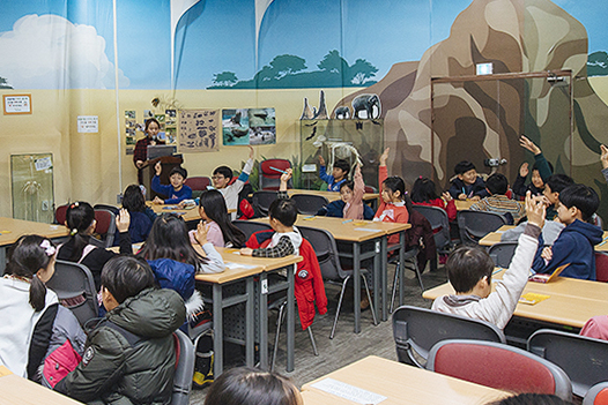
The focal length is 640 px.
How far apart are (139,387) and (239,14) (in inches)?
308

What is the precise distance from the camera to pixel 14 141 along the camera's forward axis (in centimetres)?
782

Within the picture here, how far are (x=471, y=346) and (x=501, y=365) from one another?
0.41 feet

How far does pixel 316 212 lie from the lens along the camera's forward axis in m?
8.00

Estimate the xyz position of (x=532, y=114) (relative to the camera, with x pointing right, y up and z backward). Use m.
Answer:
(3.00, 1.21, -9.19)

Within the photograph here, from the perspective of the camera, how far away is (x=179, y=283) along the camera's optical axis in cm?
353

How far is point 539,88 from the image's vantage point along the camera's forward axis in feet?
29.7

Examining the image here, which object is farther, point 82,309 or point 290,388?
point 82,309

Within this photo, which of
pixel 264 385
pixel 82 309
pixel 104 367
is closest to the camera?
pixel 264 385

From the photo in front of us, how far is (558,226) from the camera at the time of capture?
4675 mm

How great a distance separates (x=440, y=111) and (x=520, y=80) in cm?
113

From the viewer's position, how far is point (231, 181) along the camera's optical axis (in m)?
7.91

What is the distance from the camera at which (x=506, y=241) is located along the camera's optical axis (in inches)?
200

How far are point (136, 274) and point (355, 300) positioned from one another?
3013 mm

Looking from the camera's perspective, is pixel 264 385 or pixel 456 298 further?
pixel 456 298

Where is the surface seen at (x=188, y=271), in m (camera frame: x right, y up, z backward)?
(-0.65, -0.38, -3.55)

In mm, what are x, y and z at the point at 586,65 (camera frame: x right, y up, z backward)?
(3510, 1773, -8699)

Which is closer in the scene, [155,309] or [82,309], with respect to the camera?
[155,309]

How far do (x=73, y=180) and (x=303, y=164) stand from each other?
11.8 ft

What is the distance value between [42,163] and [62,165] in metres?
0.34

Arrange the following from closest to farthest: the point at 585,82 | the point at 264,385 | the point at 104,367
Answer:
the point at 264,385
the point at 104,367
the point at 585,82

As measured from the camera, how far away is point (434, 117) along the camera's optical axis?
9.74 meters

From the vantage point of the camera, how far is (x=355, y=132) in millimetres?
9935
